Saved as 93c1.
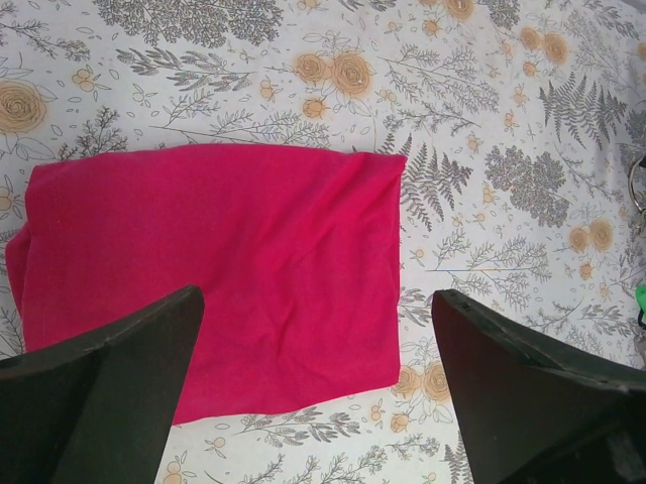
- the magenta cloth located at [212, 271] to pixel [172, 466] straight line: 15.3 cm
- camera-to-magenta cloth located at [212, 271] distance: 29.7 cm
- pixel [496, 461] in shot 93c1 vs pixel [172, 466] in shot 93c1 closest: pixel [496, 461] in shot 93c1
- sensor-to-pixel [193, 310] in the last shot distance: 13.8 cm
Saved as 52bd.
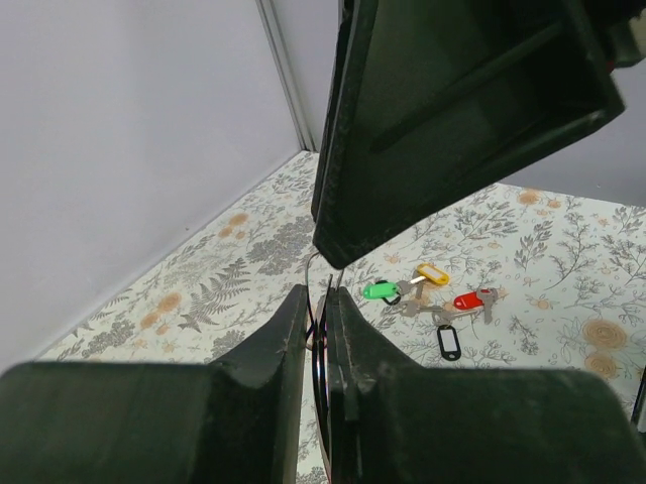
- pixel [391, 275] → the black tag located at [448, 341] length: 13.5 cm
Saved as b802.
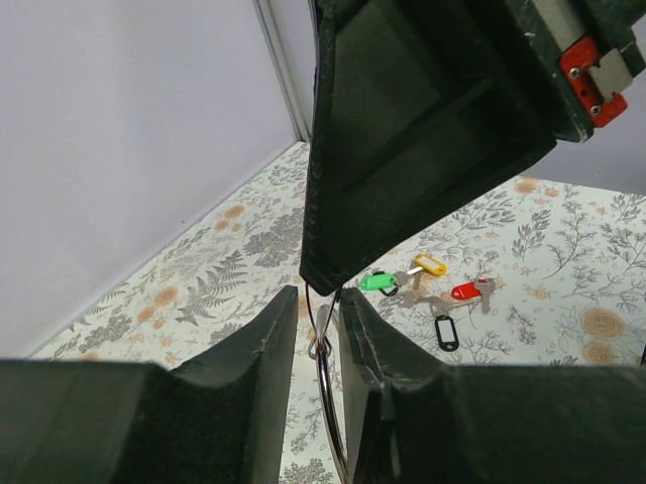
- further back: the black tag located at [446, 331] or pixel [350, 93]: the black tag located at [446, 331]
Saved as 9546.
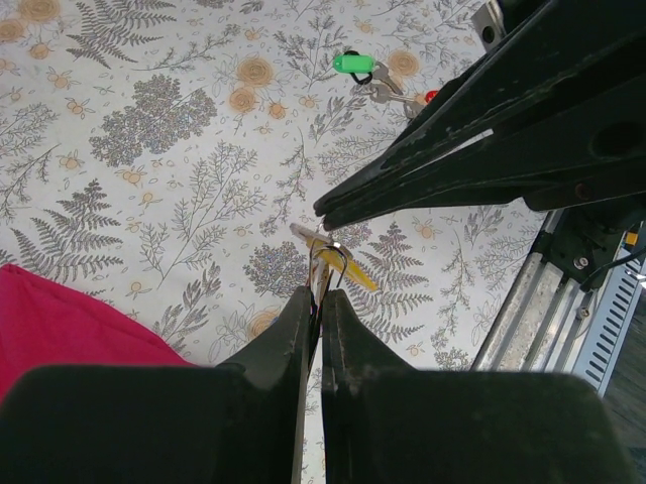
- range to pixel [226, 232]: 38.1 cm
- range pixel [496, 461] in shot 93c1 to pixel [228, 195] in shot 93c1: 26.0 cm
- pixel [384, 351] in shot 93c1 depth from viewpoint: 35.1 cm
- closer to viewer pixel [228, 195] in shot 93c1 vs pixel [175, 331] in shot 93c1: pixel [175, 331] in shot 93c1
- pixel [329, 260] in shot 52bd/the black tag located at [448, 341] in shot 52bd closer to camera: pixel [329, 260] in shot 52bd
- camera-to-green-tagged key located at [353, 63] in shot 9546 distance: 45.8 cm
